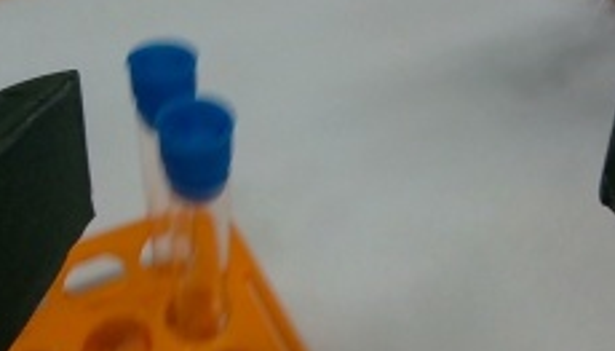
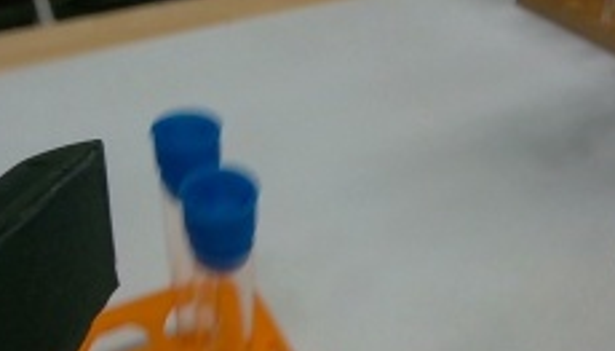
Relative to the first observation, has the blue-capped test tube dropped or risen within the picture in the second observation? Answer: Dropped
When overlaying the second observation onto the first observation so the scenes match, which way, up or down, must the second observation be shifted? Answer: Up
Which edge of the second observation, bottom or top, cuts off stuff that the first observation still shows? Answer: Bottom
